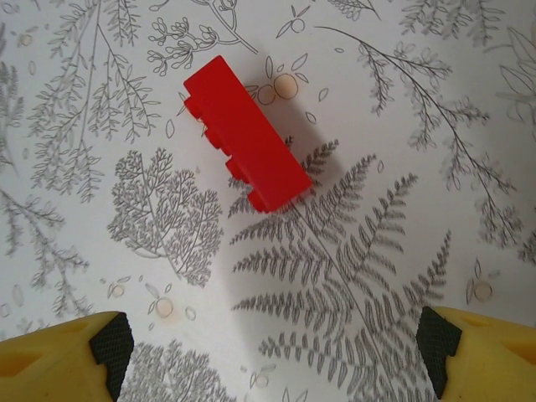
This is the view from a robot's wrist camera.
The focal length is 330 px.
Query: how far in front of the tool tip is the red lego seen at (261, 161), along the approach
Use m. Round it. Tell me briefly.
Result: Around 0.05 m forward.
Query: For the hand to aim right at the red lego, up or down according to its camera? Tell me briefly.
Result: Should be up.
